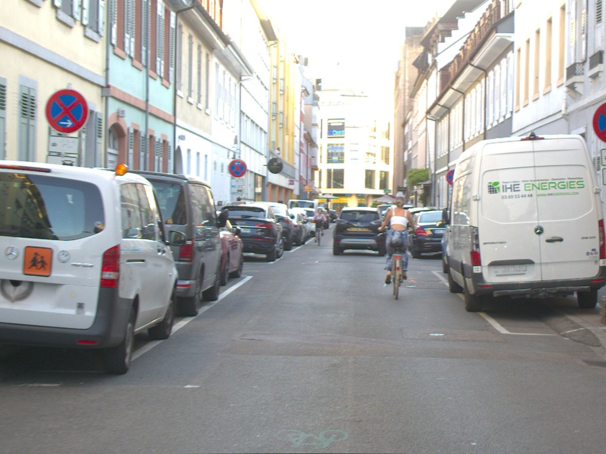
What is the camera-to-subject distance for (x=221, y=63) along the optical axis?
5128 cm

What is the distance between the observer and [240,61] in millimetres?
56636

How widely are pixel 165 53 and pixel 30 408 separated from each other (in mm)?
27884

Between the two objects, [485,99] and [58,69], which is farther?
[485,99]

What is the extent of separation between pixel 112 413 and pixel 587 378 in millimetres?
5183

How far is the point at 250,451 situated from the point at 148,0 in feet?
90.7

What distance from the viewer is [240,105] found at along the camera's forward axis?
5974 centimetres

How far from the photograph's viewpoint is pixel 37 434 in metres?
8.95

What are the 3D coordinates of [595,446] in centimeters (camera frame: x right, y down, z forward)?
(200, 150, 891)

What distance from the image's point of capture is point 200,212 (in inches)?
695

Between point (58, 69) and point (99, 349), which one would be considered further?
point (58, 69)

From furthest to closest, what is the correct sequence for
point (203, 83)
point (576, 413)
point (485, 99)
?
1. point (485, 99)
2. point (203, 83)
3. point (576, 413)

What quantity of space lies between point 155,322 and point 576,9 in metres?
26.5

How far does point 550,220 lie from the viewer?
18363 mm

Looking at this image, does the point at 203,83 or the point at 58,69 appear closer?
the point at 58,69

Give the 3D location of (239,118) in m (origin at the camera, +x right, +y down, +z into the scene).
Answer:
(-2.90, -4.97, 59.55)

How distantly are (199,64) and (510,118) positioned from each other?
14.3m

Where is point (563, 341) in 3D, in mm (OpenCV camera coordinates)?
(3305, 1440, 16475)

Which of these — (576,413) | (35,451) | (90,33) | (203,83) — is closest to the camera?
(35,451)

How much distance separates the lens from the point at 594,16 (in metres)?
34.1

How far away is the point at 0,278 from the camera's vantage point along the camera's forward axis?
1106 cm

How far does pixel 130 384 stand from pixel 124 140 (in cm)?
2137

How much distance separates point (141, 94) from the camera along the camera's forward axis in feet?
109
